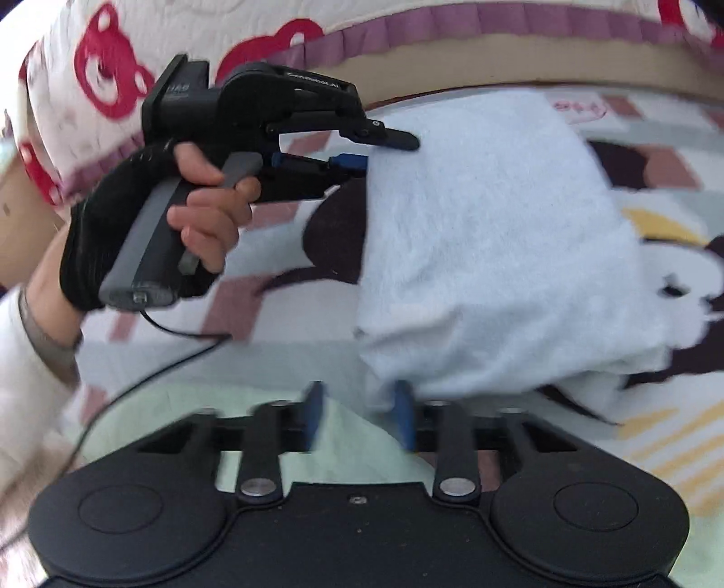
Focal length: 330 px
What's the z-distance of the point at (229, 536) from the camera (metres)? Just the number.
Answer: 0.044
What's the z-distance of the point at (532, 53) from the camera (metres)? Just the number.
Answer: 0.288
What's the z-distance of the point at (335, 387) from the camera (metres)? Just the number.
Answer: 0.203
What's the z-distance of the point at (441, 531) from the camera (metres)? Just the number.
Answer: 0.046
